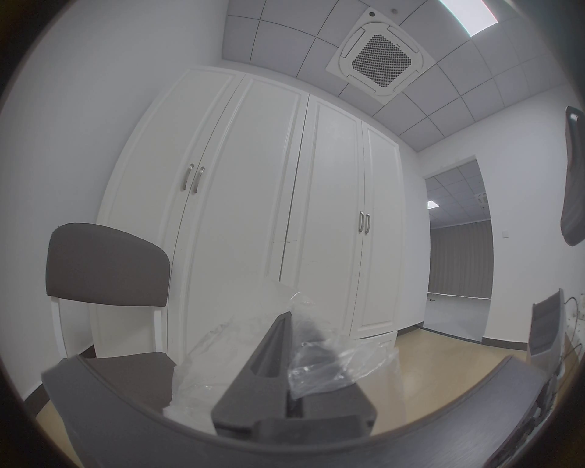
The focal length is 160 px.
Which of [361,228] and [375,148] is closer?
[361,228]

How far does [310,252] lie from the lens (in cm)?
64.8

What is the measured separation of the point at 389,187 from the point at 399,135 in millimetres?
2091

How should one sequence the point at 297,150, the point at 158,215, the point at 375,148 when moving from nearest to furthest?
1. the point at 158,215
2. the point at 297,150
3. the point at 375,148

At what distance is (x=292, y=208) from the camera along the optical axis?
641 millimetres

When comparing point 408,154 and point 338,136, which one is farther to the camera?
point 408,154

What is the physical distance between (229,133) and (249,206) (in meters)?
0.345

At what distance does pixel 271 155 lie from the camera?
0.636m

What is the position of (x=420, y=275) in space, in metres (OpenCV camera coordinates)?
(1.823, 0.581, 1.827)

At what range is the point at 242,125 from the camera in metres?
0.604

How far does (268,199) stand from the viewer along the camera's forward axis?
2.004 ft

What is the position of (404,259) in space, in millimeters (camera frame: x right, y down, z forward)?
(694, 153, 848)

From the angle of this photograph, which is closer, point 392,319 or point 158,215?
point 158,215

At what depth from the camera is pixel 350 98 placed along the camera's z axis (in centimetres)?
162.8

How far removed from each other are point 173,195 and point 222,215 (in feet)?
0.679

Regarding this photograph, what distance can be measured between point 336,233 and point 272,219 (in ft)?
0.969

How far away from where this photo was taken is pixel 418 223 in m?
1.920

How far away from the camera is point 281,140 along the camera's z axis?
0.659 meters

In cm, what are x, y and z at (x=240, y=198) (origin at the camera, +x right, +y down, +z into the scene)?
(-19.8, -13.7, 57.4)

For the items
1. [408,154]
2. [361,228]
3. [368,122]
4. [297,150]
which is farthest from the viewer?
[408,154]

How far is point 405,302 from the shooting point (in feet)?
5.400

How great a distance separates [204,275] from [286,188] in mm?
461

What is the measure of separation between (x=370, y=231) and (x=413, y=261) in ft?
5.302
